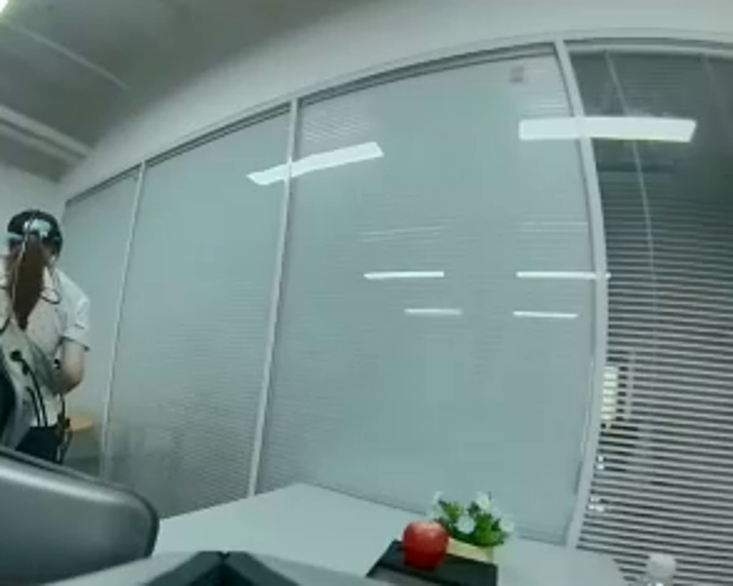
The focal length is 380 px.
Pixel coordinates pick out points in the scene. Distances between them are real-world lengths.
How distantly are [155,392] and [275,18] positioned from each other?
7.270 feet

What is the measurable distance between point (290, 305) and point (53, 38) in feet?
9.297

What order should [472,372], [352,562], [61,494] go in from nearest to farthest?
[61,494]
[352,562]
[472,372]

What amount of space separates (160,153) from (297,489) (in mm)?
2040

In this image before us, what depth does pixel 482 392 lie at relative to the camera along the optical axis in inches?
46.93

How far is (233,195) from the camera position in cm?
175.7

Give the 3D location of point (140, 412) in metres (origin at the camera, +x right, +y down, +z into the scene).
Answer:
(-1.135, 0.606, 1.627)

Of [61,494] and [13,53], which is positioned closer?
[61,494]

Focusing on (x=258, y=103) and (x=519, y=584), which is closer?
(x=519, y=584)

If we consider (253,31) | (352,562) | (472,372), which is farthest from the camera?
(253,31)

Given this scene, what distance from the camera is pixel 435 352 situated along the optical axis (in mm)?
1272

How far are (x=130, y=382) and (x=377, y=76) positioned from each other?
192.6cm

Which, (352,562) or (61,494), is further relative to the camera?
(352,562)

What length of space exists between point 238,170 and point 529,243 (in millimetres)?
1312

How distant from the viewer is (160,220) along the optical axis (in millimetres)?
1915

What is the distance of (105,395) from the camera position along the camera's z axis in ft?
5.745

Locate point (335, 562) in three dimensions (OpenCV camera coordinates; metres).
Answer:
(-0.030, 0.550, 0.672)

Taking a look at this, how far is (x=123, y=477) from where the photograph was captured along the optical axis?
1568 millimetres

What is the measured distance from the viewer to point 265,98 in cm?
184.6

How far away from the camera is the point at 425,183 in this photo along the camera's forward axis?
1.437 metres

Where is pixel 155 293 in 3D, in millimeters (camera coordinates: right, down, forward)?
(-1092, -30, 1789)

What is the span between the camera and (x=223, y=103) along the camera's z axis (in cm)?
196.0

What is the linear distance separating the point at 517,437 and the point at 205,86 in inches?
93.29
